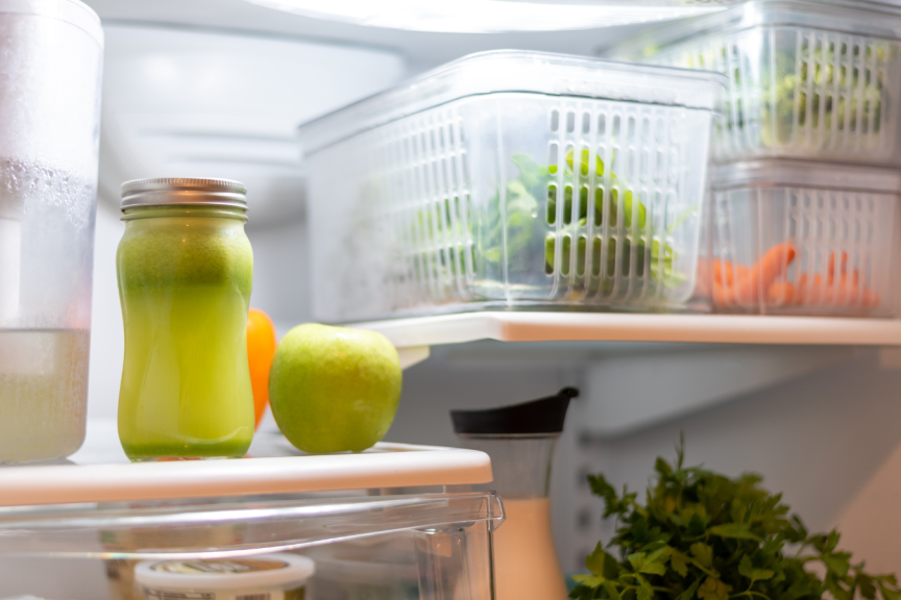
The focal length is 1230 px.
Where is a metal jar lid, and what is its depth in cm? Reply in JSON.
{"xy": [183, 192], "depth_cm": 68.5}
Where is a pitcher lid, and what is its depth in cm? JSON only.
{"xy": [517, 417], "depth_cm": 84.7}
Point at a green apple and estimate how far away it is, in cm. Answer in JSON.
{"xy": [335, 388], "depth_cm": 72.6}
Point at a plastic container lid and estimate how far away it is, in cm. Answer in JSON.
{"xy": [520, 79], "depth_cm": 79.2}
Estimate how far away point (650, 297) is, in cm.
82.6
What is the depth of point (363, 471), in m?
0.661
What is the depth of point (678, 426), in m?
1.140
